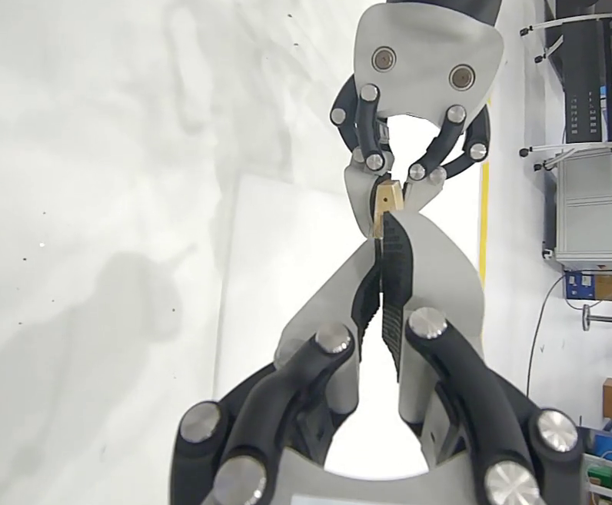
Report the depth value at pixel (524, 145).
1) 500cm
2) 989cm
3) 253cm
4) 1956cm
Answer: 3
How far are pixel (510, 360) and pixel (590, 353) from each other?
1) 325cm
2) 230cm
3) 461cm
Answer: 2
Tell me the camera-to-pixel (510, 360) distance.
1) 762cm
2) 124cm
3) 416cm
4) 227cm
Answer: 4
